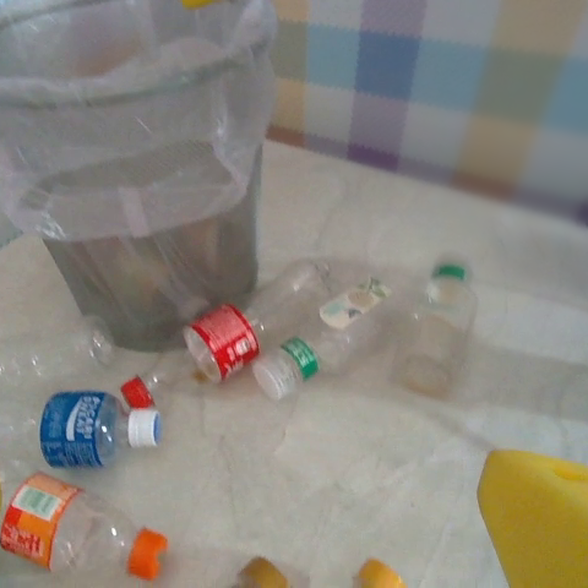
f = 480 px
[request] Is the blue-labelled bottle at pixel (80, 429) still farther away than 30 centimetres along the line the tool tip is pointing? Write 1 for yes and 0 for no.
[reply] 0
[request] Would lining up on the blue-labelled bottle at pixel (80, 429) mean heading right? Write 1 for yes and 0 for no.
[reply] 0
